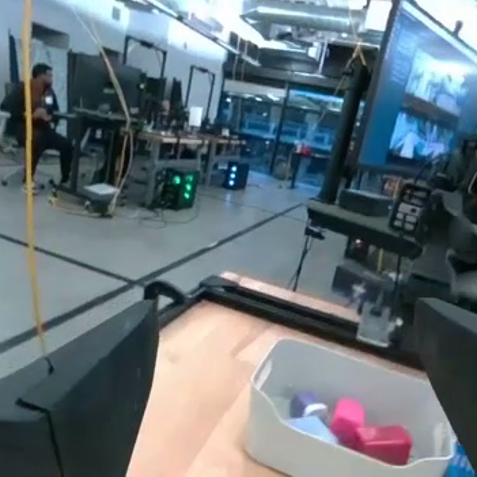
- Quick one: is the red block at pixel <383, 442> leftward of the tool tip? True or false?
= False.
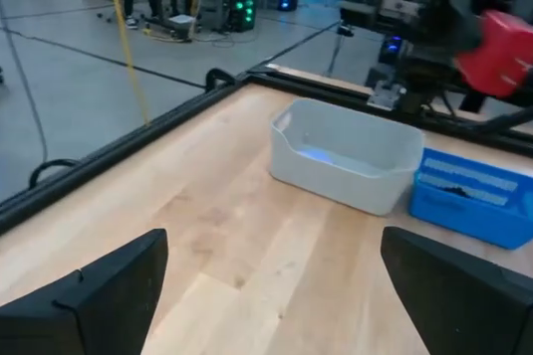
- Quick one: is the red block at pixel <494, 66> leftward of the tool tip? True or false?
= False.
